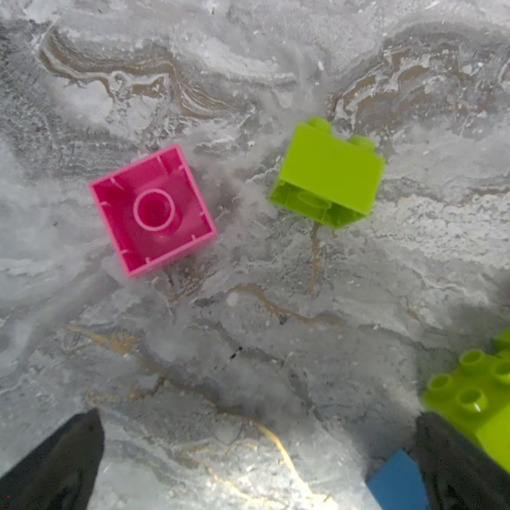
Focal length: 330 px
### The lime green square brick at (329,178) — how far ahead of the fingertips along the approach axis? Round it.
4 cm

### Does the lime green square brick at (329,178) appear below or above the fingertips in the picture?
Above

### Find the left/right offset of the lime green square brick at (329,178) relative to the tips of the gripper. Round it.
Right by 2 cm

